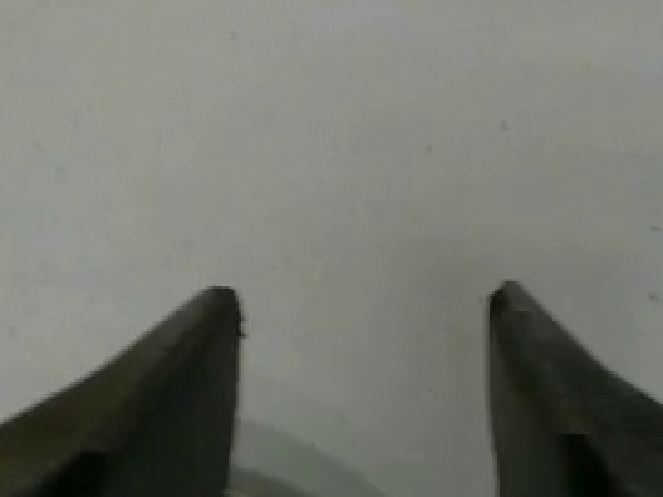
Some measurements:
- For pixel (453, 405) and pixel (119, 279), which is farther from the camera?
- Pixel (119, 279) is the more distant one.
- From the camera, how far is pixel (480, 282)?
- Around 25.8 cm.
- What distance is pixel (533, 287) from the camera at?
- 25.1 cm or so.
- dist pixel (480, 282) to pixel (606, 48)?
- The distance is about 6.8 cm.
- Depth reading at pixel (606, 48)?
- Around 22.7 cm.
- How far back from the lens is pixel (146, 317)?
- Around 31.2 cm.
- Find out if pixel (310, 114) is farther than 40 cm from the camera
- No
